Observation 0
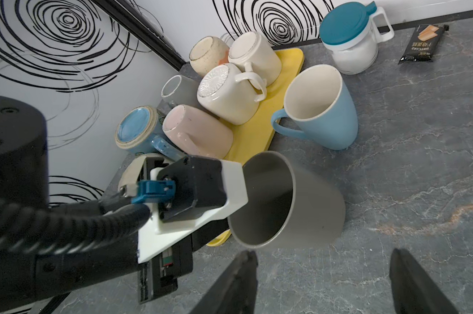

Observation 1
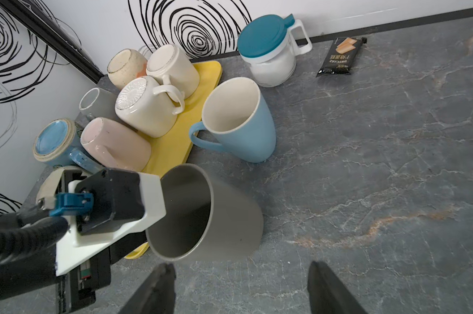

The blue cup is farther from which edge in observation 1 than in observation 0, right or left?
right
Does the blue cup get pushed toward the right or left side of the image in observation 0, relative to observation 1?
right
